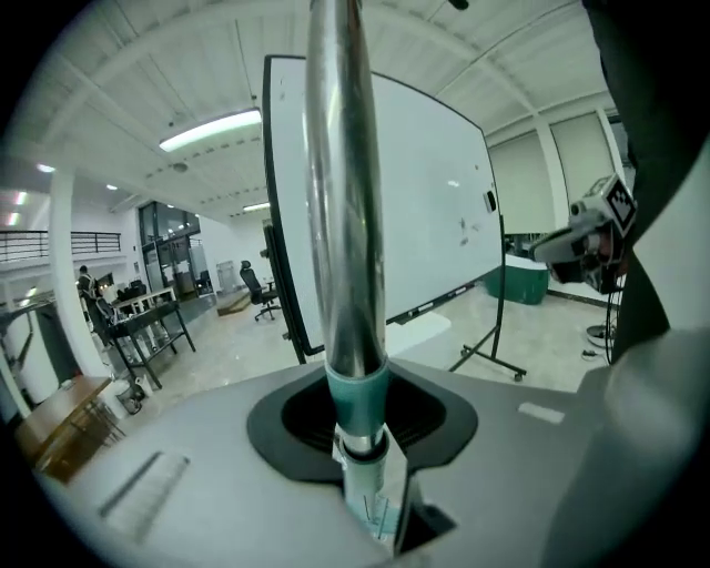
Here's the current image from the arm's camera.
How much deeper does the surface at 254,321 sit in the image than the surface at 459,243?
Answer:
approximately 2.27 meters
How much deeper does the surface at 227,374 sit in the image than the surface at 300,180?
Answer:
approximately 1.07 meters
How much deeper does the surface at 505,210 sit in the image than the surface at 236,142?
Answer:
approximately 0.63 meters
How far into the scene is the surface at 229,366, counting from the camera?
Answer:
approximately 1.54 meters
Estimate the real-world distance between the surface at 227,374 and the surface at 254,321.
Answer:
approximately 1.59 meters
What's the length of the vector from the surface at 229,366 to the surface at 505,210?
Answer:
approximately 4.75 meters
